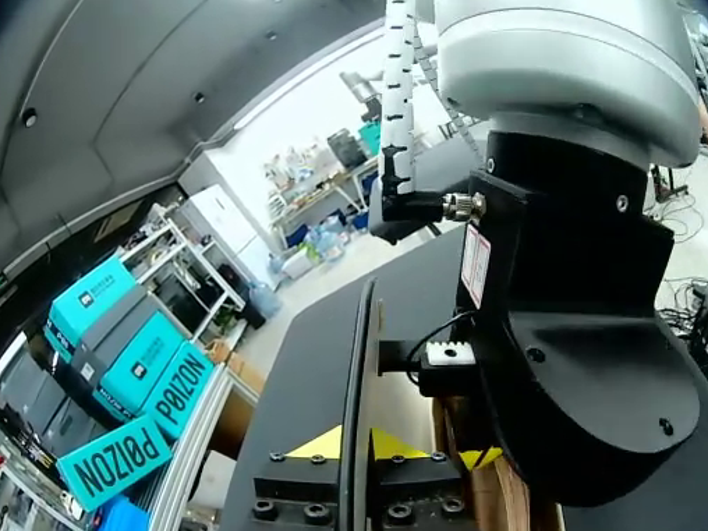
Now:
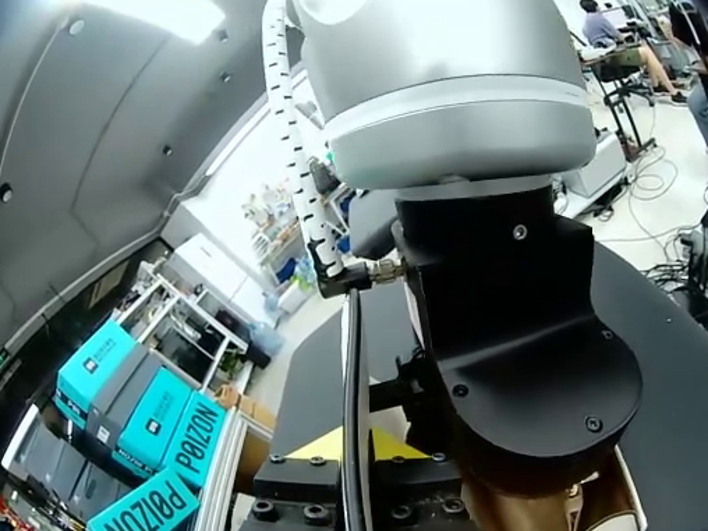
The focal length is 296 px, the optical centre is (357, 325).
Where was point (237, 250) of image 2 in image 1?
[252, 207]
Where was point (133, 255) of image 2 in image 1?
[146, 196]
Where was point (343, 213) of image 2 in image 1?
[364, 190]
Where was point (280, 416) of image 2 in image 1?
[270, 380]
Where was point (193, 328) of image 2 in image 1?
[193, 277]
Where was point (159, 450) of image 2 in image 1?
[141, 396]
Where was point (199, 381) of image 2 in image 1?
[191, 331]
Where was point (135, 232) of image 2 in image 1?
[153, 174]
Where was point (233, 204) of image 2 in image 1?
[256, 161]
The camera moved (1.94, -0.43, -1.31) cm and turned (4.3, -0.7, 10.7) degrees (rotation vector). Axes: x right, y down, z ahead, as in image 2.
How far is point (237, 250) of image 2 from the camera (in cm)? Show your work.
Match in image 1: (252, 207)
Lens distortion: too large to triangulate
Depth by eye ~ 467.8 cm
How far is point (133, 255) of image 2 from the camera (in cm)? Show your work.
Match in image 1: (146, 196)
Lens distortion: too large to triangulate
Depth by eye ~ 370.9 cm
